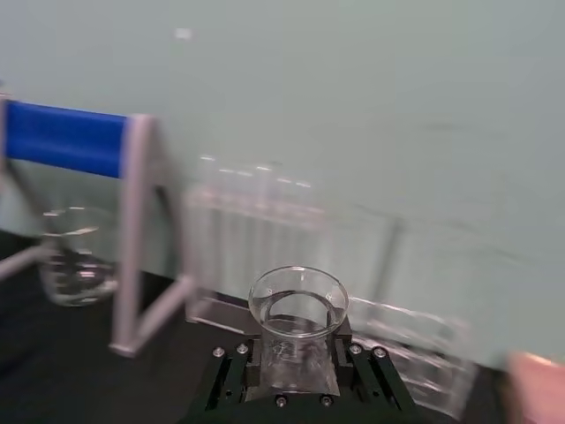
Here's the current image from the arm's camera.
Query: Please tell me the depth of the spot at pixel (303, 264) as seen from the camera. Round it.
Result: 47 centimeters.
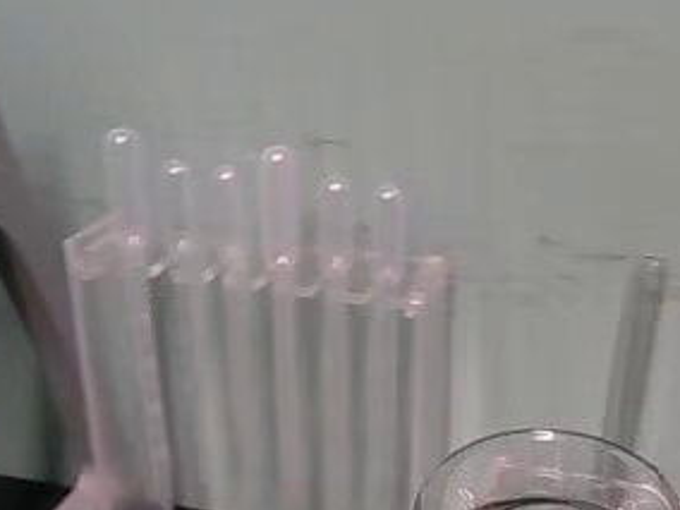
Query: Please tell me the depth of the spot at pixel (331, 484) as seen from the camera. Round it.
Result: 50 centimeters.
